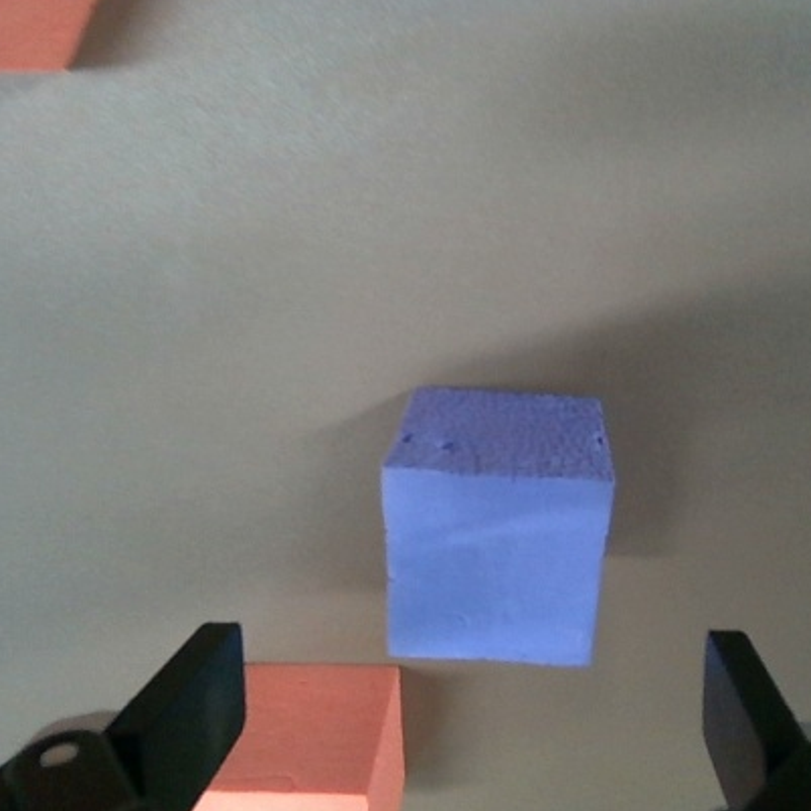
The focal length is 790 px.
**Suppose wrapping paper unrolled sideways across the frame reached the red block near [312, 775] first and the purple-blue block near [498, 478] second. Which edge, right or left, did it start at?**
Left.

**If the image is given a quarter turn clockwise, would the purple-blue block near [498, 478] end up below or above the red block near [312, 775]?**
Below.

